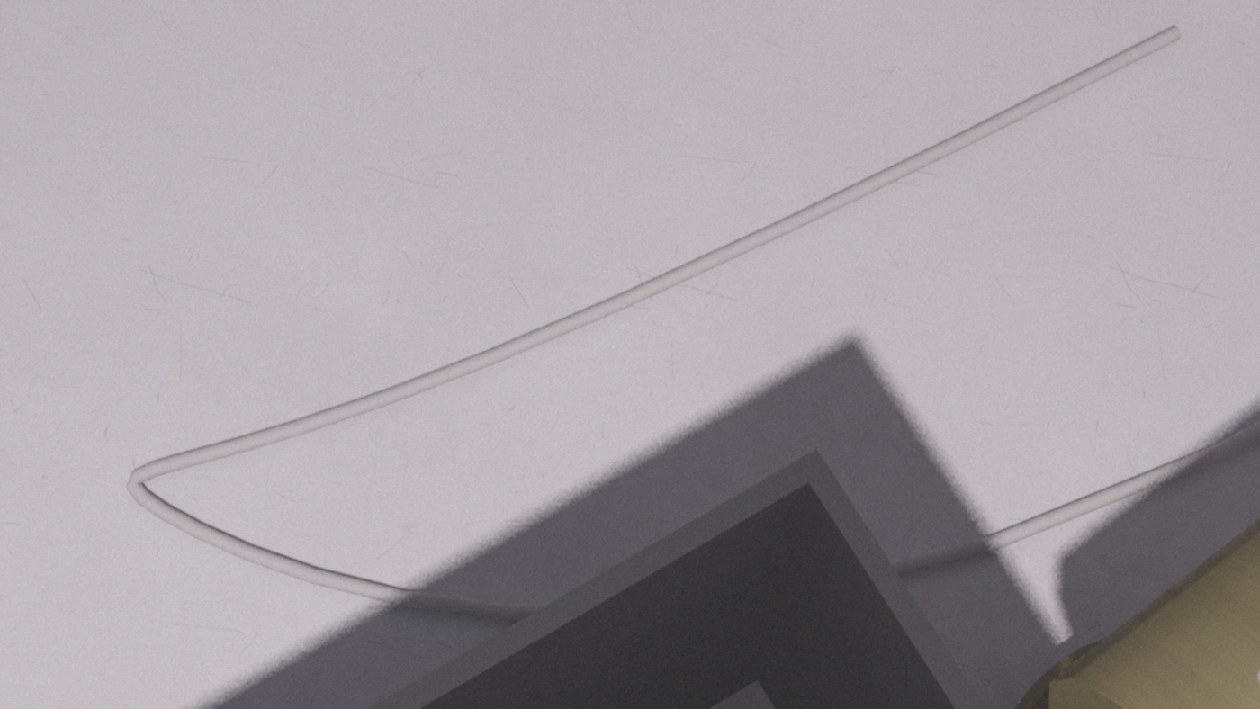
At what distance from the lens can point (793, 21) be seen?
87.3cm

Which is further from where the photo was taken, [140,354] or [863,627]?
[140,354]

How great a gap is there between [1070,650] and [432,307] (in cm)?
23.4

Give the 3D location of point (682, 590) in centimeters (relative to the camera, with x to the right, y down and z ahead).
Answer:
(1.3, 5.7, 61.6)

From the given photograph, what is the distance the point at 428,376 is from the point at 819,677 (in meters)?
0.190

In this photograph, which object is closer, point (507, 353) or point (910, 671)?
point (910, 671)

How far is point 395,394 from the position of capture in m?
0.821

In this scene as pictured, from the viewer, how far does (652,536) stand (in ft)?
2.662

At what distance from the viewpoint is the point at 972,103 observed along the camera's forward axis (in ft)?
2.831

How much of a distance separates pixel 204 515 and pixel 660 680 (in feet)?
0.610

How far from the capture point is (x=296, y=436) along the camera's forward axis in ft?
2.695

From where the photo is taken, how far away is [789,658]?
2.375 feet

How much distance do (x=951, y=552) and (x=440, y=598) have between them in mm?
163

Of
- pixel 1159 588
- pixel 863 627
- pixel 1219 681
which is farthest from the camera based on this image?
pixel 1159 588

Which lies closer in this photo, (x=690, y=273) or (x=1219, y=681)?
(x=1219, y=681)

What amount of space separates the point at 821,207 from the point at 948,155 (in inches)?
1.89

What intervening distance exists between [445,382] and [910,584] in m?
0.163

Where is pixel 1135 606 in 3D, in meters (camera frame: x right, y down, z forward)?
(0.160, 0.080, 0.805)

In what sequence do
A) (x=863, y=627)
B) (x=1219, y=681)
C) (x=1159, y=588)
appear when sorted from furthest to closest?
(x=1159, y=588)
(x=863, y=627)
(x=1219, y=681)

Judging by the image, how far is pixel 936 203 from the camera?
0.850m

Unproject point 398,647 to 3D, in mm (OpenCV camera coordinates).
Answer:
(-73, 92, 799)

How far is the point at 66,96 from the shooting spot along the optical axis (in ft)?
2.825

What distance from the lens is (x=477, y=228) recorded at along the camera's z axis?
2.776 feet
